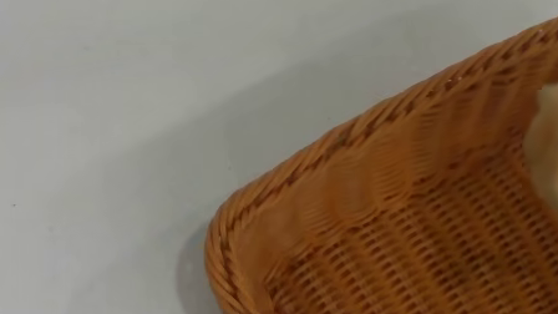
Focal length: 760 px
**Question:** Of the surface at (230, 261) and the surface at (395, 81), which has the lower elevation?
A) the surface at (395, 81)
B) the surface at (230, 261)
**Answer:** A)

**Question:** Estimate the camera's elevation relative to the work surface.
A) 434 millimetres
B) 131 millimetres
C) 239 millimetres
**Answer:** A)

